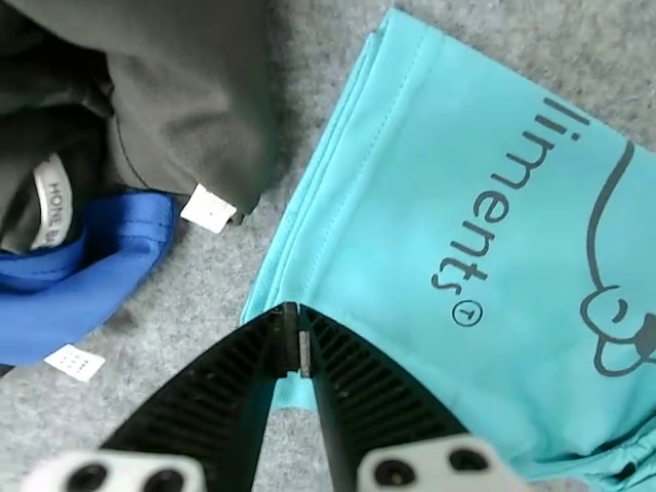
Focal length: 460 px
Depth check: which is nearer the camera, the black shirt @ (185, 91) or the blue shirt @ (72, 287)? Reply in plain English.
Of the two, the black shirt @ (185, 91) and the blue shirt @ (72, 287), the one nearest the camera is the black shirt.

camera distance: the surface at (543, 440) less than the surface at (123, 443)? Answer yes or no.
no

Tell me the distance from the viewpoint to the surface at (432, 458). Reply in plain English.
The camera sees the surface at (432, 458) at a depth of 7.6 centimetres.

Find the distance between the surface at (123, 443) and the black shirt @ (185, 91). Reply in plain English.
Measured point to point, the surface at (123, 443) and the black shirt @ (185, 91) are 8.2 centimetres apart.

